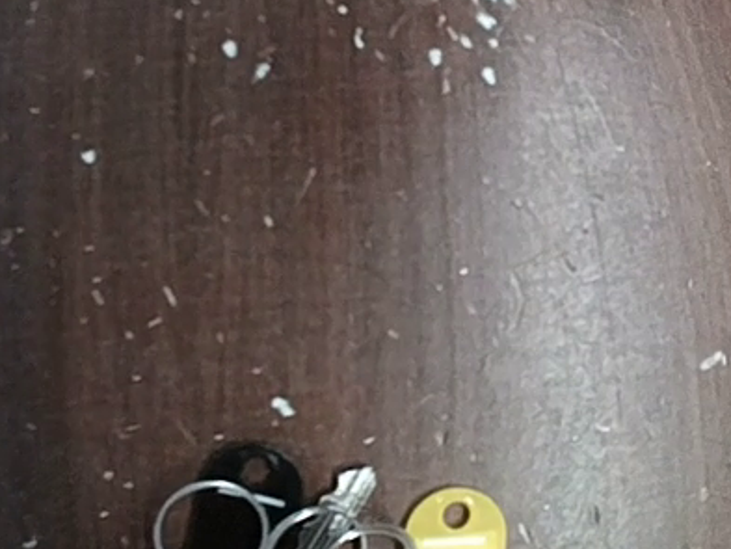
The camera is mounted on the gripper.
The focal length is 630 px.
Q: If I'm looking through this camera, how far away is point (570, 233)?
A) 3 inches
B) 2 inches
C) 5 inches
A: C)
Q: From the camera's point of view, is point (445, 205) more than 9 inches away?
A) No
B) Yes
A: A)
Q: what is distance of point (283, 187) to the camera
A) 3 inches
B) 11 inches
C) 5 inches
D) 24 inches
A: C)
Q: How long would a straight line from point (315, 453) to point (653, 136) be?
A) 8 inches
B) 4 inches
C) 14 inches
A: B)
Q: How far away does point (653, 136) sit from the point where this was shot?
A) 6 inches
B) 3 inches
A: A)
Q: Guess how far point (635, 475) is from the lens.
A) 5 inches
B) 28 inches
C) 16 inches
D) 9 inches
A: A)
